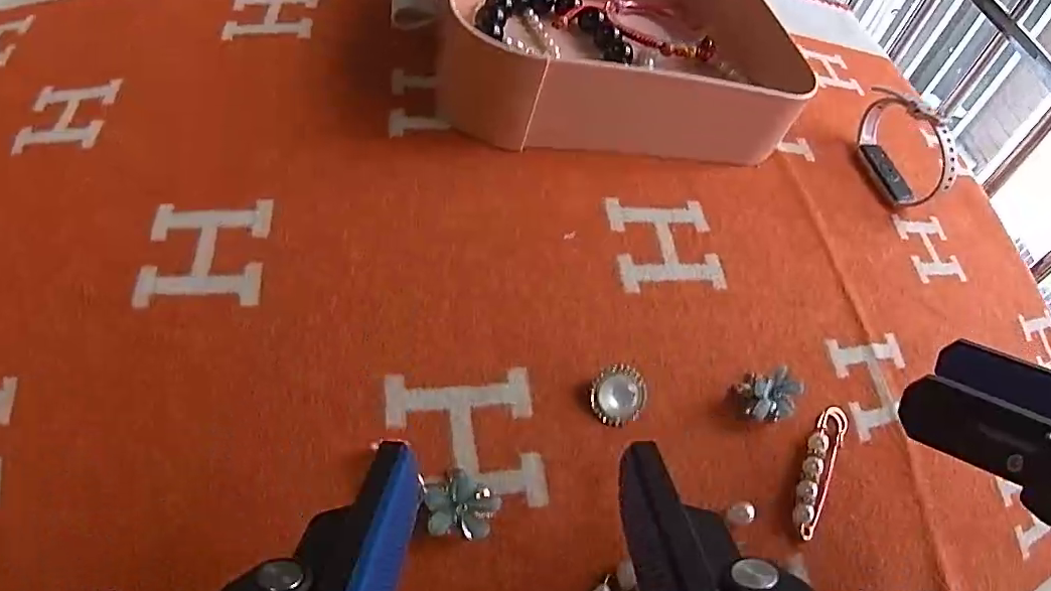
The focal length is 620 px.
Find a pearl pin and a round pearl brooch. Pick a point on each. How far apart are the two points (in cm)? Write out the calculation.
Pearl pin: pixel (814, 470), depth ≈ 19.5 cm
Round pearl brooch: pixel (618, 397), depth ≈ 19.8 cm
Offset across the image ≈ 7.8 cm
Depth offset = 19.8 - 19.5 = 0.3 cm
Total distance = sqrt(offset across the image^2 + depth offset^2) = sqrt(7.8^2 + 0.3^2) = 7.8 cm
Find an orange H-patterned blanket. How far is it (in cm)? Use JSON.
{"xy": [236, 361], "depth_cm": 17.9}
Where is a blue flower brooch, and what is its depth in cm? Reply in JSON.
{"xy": [459, 504], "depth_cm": 16.2}
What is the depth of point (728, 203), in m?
0.27
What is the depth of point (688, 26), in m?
0.34
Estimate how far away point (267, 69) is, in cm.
25.2
